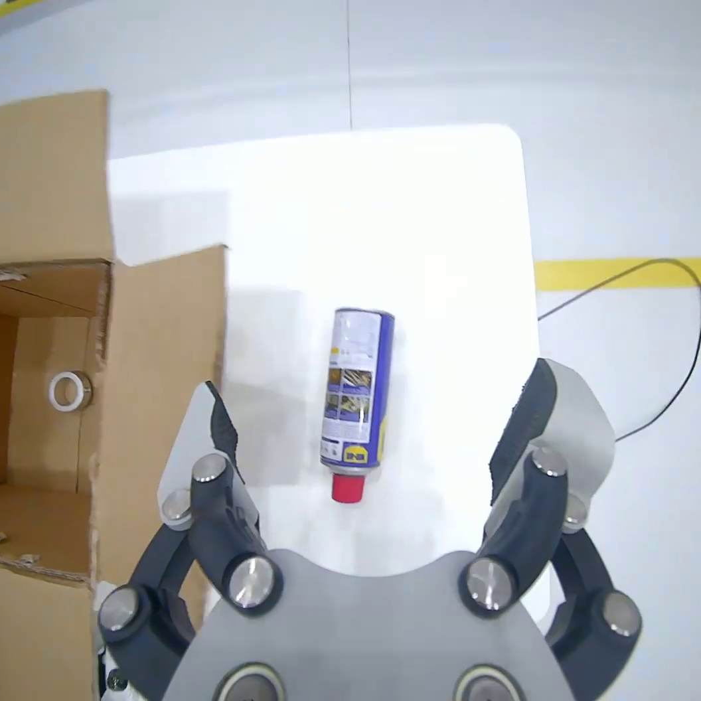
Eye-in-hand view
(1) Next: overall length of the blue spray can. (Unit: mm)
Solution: around 191 mm
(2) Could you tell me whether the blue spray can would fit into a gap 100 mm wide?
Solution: yes
